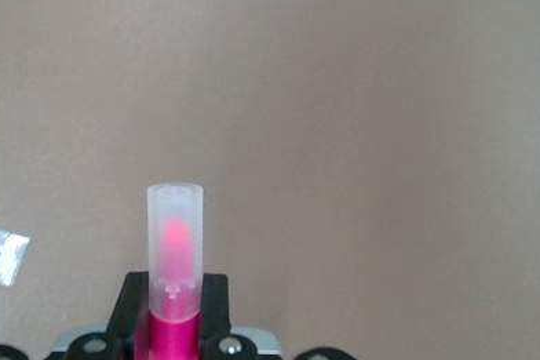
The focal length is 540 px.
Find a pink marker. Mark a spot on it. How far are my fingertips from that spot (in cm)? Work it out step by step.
Where the fingertips would meet: at (174, 306), depth ≈ 16.4 cm
Pink marker: at (175, 320), depth ≈ 14.0 cm
Ahead = object depth − fingertip depth = 14.0 − 16.4 = -2.4 cm
Right of the fingertips ≈ 0.2 cm
Down from the fingertips ≈ -0.5 cm
Distance = √(ahead² + right² + down²) = √((-2.4)² + 0.2² + (-0.5)²) = 2.5 cm
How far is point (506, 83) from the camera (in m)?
0.44
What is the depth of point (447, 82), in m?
0.42
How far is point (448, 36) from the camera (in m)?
0.45
